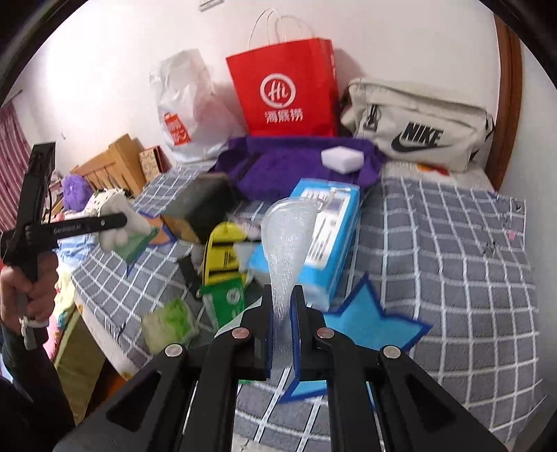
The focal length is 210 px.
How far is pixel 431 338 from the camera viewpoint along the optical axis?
0.170 meters

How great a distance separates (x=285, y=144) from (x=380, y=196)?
0.894ft

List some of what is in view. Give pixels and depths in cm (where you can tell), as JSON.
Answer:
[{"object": "beige bag", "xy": [418, 129], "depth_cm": 33.2}, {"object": "clear bubble-textured plastic bag", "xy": [287, 243]}, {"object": "green wipes packet", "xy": [226, 299], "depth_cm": 23.7}]

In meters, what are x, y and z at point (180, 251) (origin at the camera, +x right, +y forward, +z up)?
(-0.176, 0.338, -0.025)

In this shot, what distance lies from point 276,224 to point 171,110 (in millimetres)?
518

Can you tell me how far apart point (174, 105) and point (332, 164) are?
0.410 meters

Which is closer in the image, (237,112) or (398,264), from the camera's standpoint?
(398,264)

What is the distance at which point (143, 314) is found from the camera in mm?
260

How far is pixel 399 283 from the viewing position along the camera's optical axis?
0.224 m

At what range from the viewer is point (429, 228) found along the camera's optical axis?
27.0cm

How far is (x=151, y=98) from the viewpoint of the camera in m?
0.610

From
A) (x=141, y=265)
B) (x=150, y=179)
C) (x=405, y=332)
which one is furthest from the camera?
(x=150, y=179)

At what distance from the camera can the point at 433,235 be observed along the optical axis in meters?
0.259

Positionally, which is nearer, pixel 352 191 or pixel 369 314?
pixel 369 314

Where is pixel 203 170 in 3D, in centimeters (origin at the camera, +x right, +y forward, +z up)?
(-20.9, 52.2, 17.5)

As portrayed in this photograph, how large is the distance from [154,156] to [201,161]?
0.453m

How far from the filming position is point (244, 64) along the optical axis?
370mm

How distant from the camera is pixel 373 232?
28.9 cm
